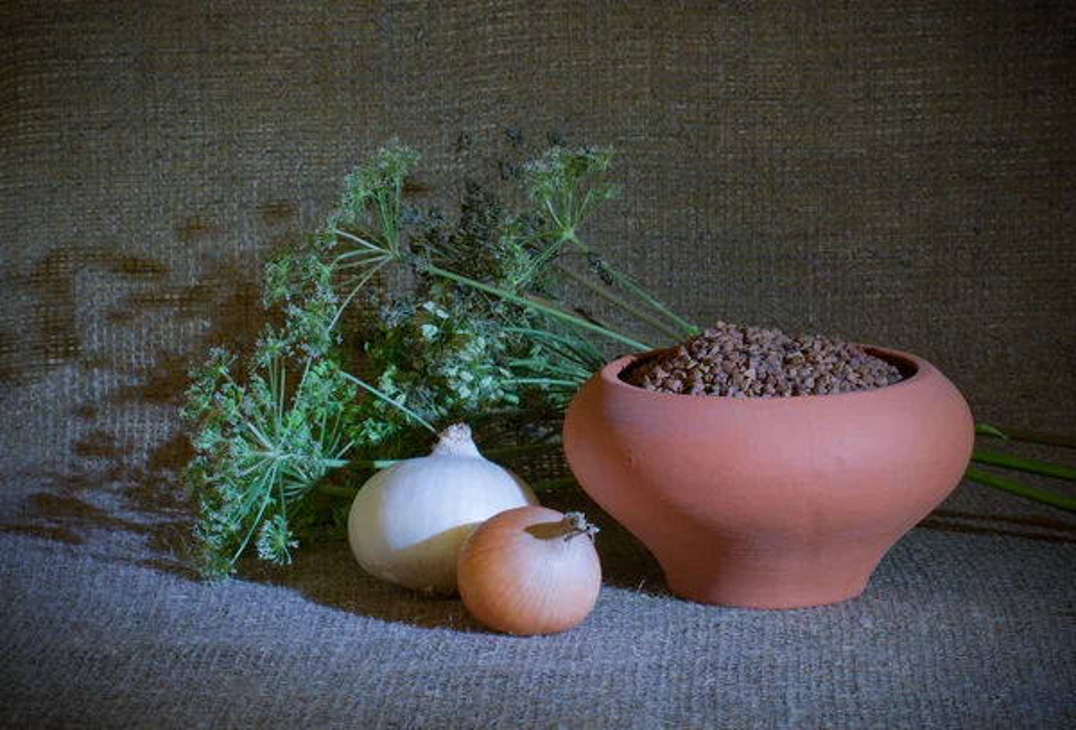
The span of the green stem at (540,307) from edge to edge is 4 mm.
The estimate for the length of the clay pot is 179 mm.
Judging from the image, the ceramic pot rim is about 164 mm long.
